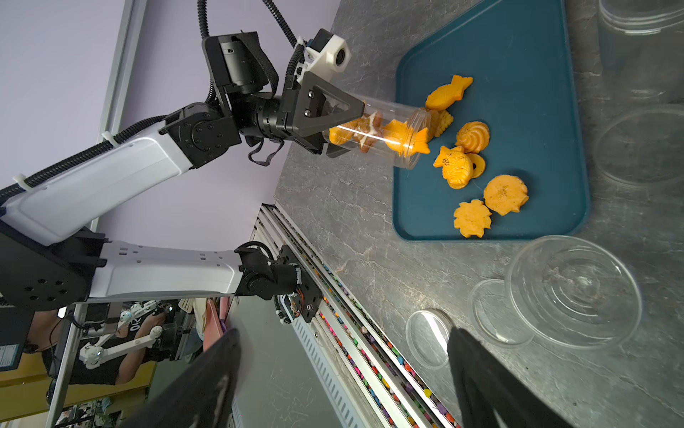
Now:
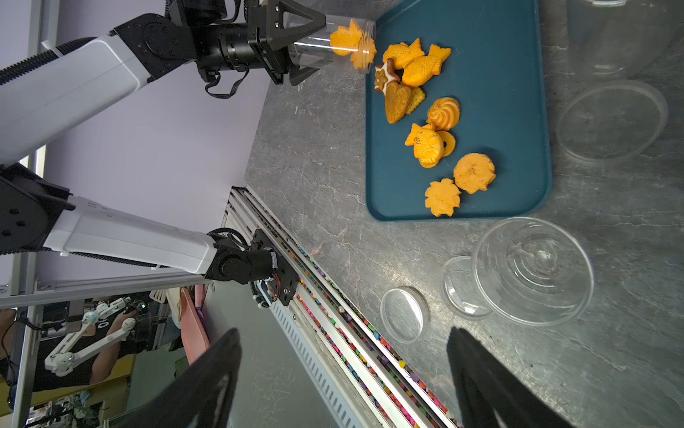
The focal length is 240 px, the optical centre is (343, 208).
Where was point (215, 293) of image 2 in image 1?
[239, 306]
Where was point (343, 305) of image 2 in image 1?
[366, 326]
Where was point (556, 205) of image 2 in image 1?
[596, 229]
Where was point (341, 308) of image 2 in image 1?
[364, 329]
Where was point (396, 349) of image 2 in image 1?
[421, 376]
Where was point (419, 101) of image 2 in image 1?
[448, 124]
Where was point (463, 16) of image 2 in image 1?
[492, 47]
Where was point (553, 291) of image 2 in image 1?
[597, 321]
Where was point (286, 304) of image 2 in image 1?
[309, 321]
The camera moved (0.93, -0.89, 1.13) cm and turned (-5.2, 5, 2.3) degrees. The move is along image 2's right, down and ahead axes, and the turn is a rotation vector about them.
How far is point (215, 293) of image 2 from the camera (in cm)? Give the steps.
Same point in image 1: (239, 306)
Lens distortion: small
Without the rotation = (239, 306) rotated by (5.2, -5, -2.3) degrees = (221, 289)
Shift in x = 221 - 215 = 6 px, too small to triangulate
Estimated depth: about 77.4 cm
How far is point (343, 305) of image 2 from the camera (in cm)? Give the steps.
Same point in image 1: (366, 326)
Lens distortion: small, but non-square pixels can throw off triangulation
Estimated depth: about 42.6 cm
